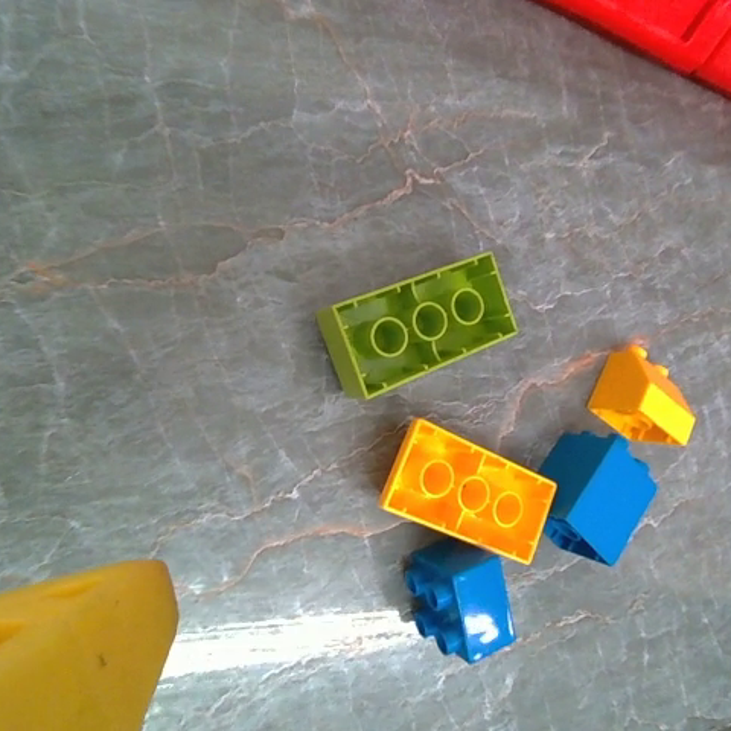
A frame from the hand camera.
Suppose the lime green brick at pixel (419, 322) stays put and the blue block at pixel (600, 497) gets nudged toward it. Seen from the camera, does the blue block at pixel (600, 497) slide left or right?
Left
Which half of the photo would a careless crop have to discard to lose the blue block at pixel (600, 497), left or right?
Right
